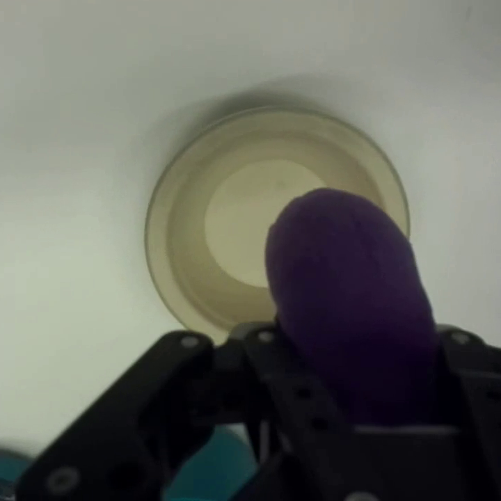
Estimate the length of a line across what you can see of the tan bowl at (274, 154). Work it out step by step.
Physical size ≈ 15.7 cm
Edges: (152, 278), (371, 141)
Apparent size = √((371 - 152)² + (278 - 141)²) = 258 px
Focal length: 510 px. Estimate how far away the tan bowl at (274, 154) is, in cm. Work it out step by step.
Distance = focal length × physical size / apparent size = 510 × 15.7 / 258 = 31.0 cm
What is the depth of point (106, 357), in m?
0.37
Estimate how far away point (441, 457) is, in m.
0.09
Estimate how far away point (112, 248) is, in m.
0.34
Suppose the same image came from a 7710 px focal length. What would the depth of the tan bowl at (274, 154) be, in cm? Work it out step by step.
Distance = focal length × physical size / apparent size = 7710 × 15.7 / 258 = 469.2 cm
